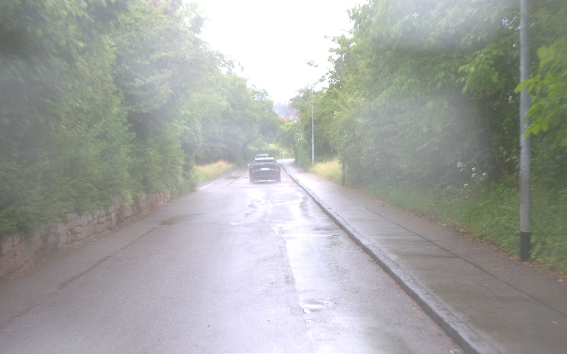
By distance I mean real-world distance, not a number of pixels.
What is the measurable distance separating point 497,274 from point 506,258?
1666 millimetres

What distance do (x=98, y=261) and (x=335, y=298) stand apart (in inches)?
216

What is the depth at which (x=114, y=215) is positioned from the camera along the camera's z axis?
19928 mm

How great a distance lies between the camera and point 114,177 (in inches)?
754

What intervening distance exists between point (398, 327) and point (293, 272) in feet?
14.6

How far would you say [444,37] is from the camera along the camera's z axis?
1652cm

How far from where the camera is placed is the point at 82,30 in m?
11.6

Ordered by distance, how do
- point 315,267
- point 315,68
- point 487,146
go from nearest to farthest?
point 315,267, point 487,146, point 315,68

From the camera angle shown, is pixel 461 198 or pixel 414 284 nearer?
pixel 414 284

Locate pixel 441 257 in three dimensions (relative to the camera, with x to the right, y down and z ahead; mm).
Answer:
(2223, 1163, 14055)

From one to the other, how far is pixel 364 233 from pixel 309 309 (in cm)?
868

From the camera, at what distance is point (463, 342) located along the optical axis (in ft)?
26.6

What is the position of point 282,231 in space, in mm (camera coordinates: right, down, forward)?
(26, 1253, 21936)

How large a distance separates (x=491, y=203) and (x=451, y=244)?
1.53 meters

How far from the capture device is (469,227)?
17629 mm

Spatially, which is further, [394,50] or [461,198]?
[461,198]

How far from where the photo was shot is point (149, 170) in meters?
24.3

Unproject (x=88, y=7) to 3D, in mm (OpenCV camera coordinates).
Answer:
(-2220, -1892, 11623)

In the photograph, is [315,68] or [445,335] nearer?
[445,335]

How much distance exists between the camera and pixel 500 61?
15.8 metres

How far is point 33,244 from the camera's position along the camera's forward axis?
13.9 meters

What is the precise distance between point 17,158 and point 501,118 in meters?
8.91

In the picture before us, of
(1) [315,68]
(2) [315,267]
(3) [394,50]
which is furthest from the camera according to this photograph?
(1) [315,68]
